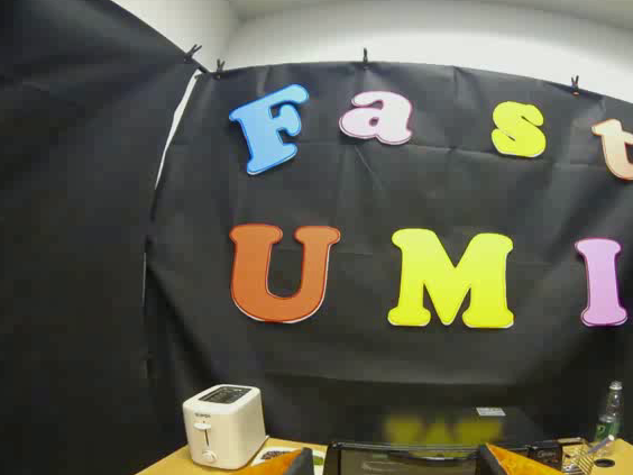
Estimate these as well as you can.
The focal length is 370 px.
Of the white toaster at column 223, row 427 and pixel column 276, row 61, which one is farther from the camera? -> pixel column 276, row 61
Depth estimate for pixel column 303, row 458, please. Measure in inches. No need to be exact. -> about 5 in
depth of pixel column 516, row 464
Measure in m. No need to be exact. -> about 0.09 m
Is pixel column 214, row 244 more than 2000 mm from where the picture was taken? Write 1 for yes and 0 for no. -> 0
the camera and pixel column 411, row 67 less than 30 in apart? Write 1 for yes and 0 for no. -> 0
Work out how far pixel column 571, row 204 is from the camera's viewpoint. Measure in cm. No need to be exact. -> about 82 cm
